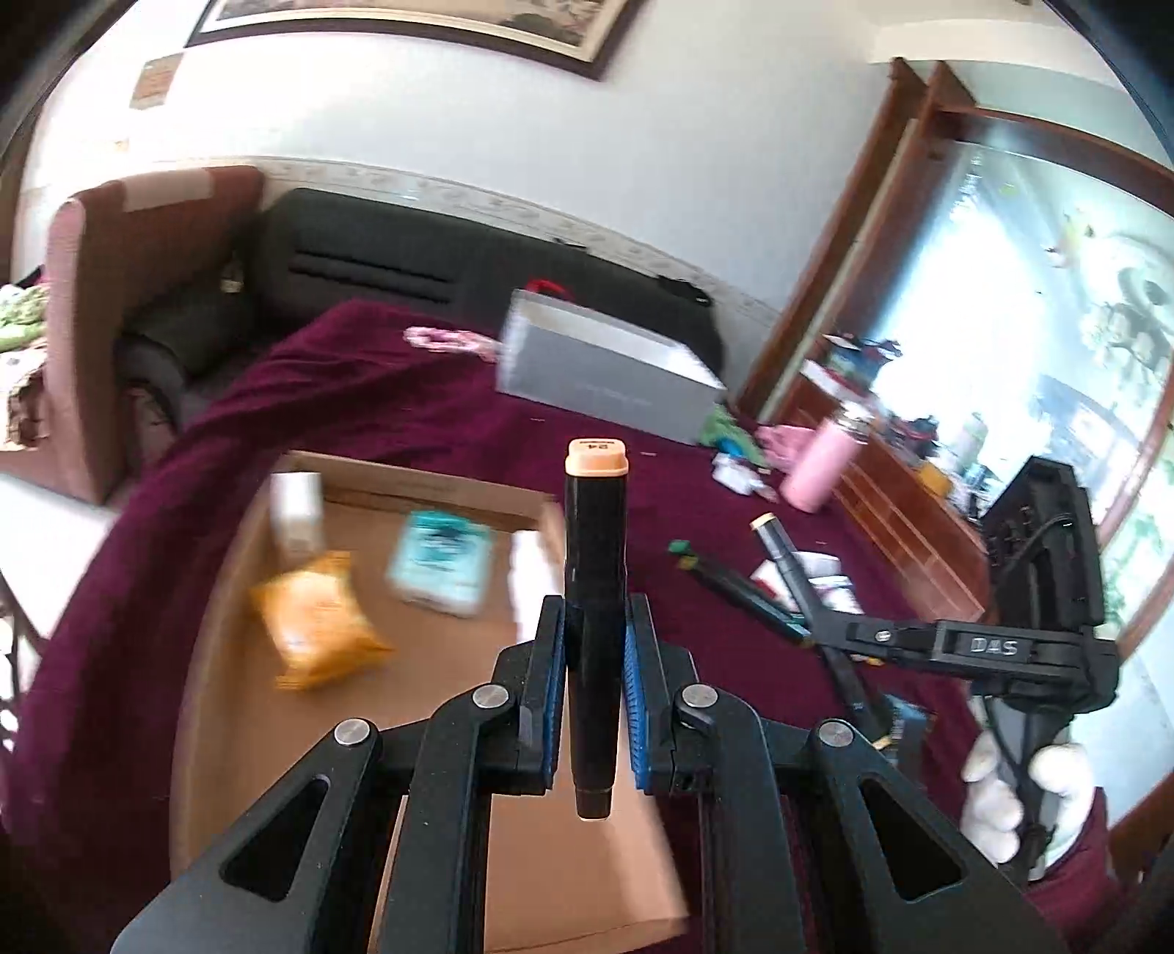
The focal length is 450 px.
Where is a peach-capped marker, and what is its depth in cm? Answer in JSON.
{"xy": [595, 588], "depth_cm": 9.8}
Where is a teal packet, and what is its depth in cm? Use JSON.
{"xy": [441, 562], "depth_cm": 26.3}
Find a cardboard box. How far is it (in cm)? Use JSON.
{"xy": [243, 632], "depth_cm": 17.6}
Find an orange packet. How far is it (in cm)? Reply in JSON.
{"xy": [320, 624], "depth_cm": 18.4}
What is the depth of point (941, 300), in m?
1.099
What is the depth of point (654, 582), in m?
0.366
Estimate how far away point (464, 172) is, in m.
1.267
